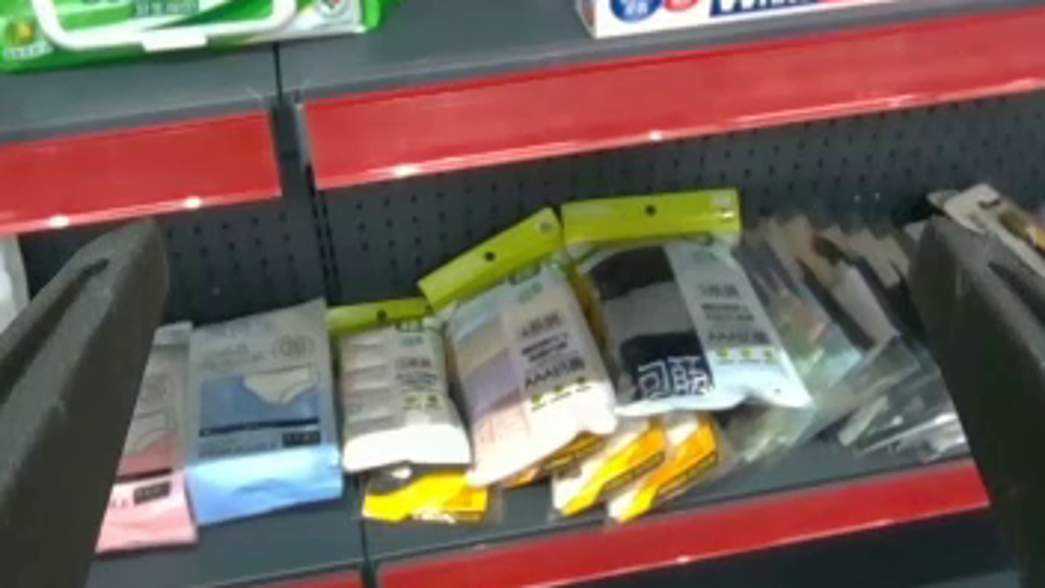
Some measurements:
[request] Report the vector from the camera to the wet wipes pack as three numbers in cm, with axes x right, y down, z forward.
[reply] (-14.2, 11.8, 74.2)
